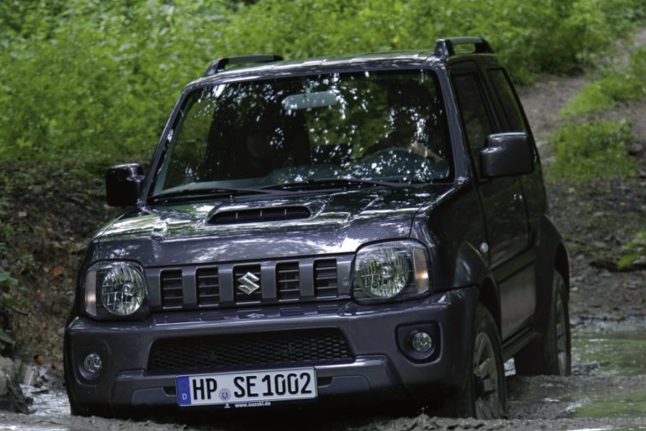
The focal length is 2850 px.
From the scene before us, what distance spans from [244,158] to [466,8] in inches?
1141

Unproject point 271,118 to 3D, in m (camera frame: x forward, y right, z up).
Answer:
(14.76, -0.27, 0.50)

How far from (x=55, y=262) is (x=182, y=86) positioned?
10.8 m

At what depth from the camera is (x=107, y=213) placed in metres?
25.1

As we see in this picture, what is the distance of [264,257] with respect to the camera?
1240cm

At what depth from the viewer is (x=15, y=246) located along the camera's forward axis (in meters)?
21.6

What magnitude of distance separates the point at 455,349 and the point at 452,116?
7.27ft

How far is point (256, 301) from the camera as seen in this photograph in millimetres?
12459

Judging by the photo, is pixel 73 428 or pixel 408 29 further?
pixel 408 29

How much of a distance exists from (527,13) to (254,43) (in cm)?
1501

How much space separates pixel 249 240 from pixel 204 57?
21446 mm

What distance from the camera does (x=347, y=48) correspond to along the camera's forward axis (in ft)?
115

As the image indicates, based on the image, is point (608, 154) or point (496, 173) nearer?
point (496, 173)

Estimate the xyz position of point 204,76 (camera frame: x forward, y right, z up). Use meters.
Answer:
(15.99, -0.67, 0.78)

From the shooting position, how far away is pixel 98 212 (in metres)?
25.1

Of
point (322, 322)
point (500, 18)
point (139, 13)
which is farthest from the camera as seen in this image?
point (500, 18)

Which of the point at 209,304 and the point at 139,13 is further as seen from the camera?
the point at 139,13

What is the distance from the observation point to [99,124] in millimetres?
31612

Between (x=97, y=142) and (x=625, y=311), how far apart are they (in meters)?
8.85

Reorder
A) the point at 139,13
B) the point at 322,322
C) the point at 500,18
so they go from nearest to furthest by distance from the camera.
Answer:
the point at 322,322, the point at 139,13, the point at 500,18

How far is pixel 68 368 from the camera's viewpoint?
13.1 metres

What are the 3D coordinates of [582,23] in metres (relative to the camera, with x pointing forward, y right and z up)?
(48.77, 4.45, 3.28)

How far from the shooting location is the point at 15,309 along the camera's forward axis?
1975cm
